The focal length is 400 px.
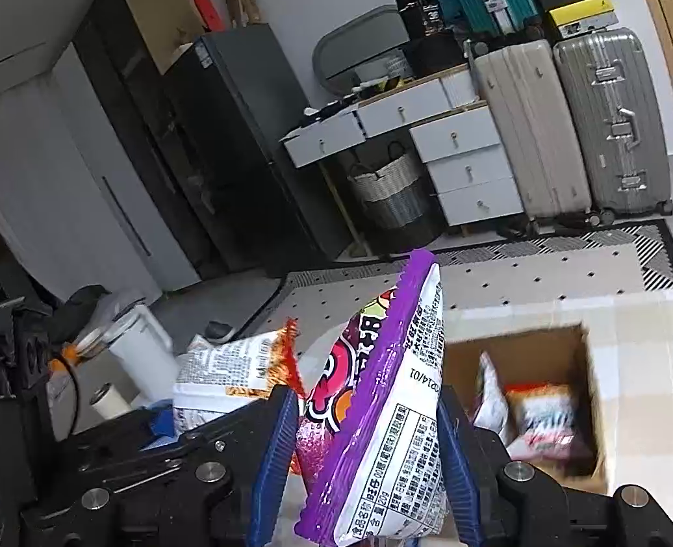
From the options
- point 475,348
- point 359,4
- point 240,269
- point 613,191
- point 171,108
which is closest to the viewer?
point 475,348

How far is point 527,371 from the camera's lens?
14.07 inches

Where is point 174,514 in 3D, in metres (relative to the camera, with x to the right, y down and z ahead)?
(-0.031, 0.044, 0.060)

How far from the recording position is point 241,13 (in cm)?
209.0

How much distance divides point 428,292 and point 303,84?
250.8cm

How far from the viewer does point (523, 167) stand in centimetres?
150.0

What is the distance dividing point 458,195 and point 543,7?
0.964m

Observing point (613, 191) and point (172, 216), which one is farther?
point (172, 216)

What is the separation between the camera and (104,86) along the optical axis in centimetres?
249.4

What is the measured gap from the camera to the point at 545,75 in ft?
4.054

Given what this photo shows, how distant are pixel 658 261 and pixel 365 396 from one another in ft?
4.999

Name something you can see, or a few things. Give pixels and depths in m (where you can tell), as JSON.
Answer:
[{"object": "white bag", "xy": [234, 369]}, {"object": "purple snack bag", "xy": [382, 420], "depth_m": 0.097}, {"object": "open cardboard box", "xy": [583, 369]}]

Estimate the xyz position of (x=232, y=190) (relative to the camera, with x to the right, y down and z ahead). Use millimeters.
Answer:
(-655, -529, 2420)

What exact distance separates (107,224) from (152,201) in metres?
0.725

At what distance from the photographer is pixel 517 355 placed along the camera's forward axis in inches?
13.94

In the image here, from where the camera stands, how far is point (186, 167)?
2591 millimetres

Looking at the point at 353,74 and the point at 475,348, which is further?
the point at 353,74

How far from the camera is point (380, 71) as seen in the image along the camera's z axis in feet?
6.223
